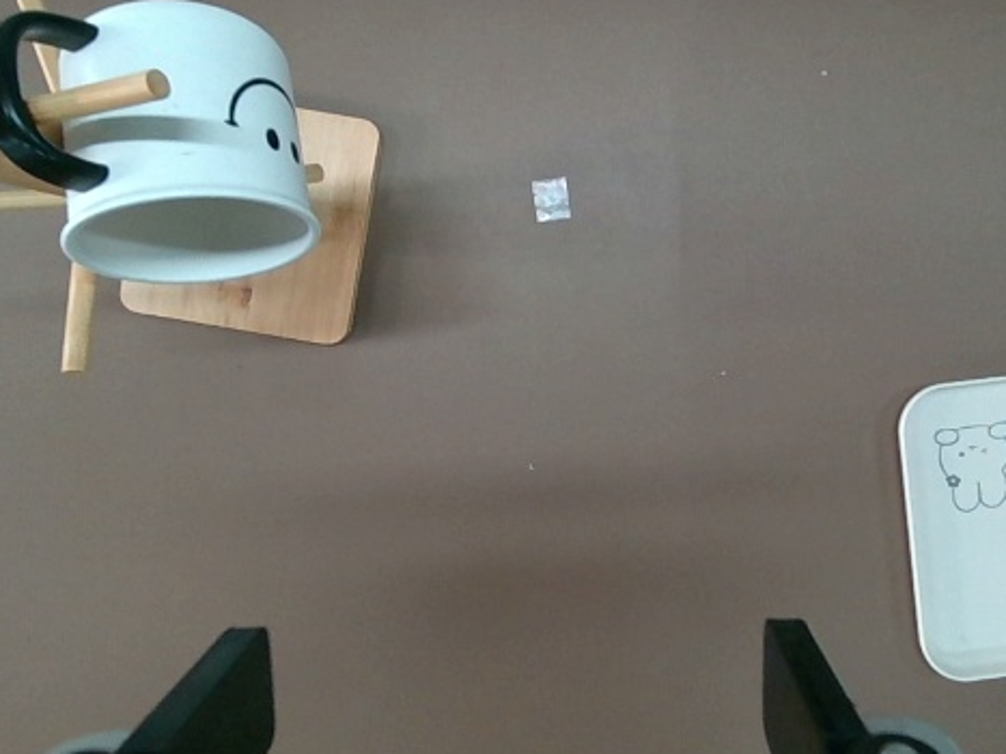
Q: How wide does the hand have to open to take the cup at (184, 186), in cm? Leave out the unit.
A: 10.2
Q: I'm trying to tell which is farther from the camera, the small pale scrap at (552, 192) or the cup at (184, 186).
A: small pale scrap
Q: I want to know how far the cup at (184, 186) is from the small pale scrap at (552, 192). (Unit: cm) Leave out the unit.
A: 32.4
